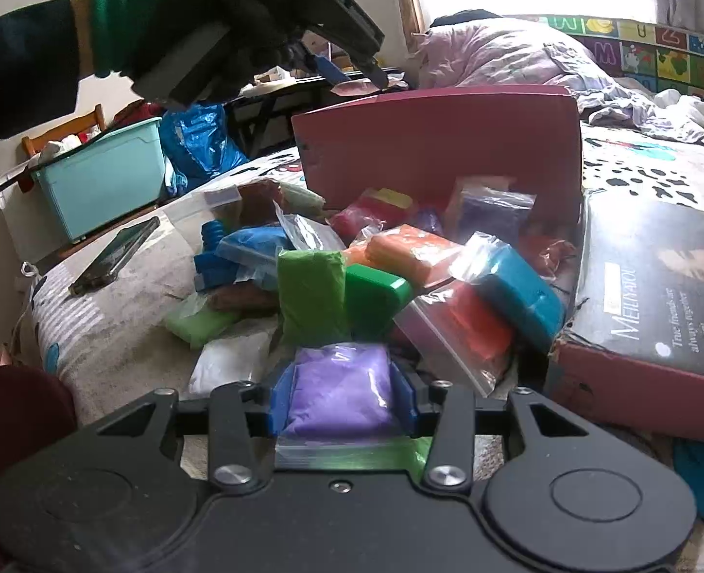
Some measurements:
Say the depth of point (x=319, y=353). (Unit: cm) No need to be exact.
14
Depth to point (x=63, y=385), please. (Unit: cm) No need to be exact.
20
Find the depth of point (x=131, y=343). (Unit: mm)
228
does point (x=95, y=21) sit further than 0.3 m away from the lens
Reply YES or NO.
NO.
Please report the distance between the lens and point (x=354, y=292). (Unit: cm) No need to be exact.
18
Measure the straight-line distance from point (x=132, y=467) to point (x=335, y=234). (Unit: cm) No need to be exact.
21
